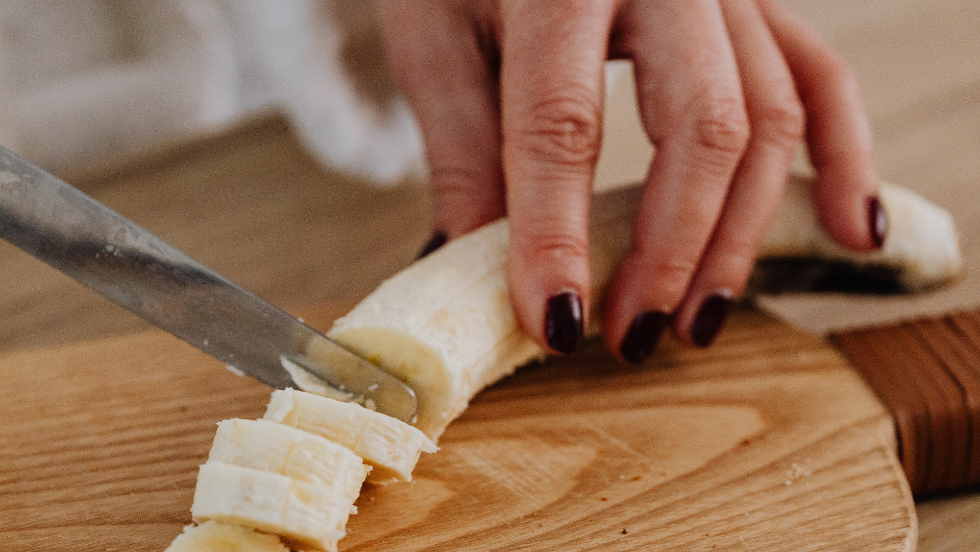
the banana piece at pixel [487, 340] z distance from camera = 0.198 metres.
